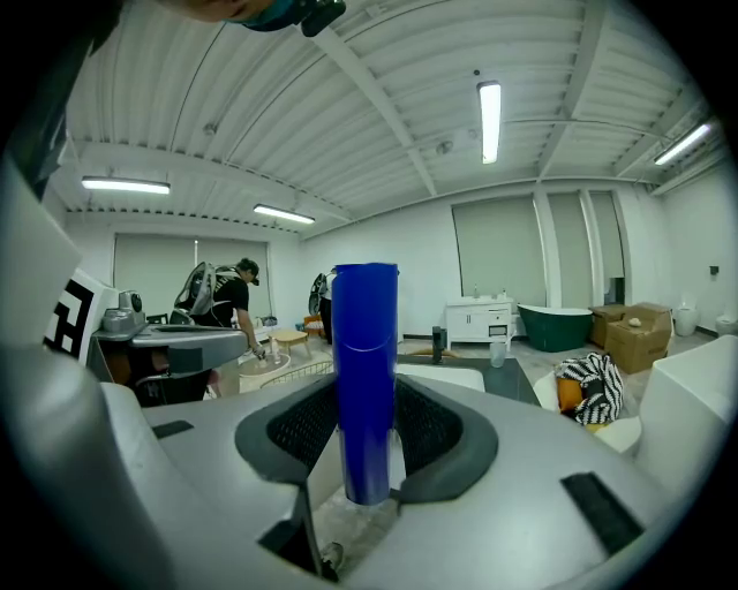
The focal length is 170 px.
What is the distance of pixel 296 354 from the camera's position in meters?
2.836

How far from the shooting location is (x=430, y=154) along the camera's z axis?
1.905 m

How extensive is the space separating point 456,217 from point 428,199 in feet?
2.052

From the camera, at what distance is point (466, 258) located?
2.779 metres

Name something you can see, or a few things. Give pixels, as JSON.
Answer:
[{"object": "blue bottle", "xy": [366, 369]}]

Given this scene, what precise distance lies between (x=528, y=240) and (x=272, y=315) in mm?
5728

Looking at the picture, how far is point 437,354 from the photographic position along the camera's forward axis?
2.724ft

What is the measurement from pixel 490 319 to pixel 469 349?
0.568 m

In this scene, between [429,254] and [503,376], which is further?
[429,254]

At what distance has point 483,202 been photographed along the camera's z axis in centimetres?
253.3

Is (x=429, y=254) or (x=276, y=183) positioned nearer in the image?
(x=276, y=183)

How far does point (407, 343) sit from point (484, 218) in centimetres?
266.5

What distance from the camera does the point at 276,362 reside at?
159.6 centimetres

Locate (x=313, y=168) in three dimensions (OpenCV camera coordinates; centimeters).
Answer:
(-77.0, -170.1, 204.2)

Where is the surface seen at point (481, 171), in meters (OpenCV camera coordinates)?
(1.808, -1.952, 2.177)

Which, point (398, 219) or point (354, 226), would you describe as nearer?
point (398, 219)

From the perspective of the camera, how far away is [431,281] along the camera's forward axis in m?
3.108

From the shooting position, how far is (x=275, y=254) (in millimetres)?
4106
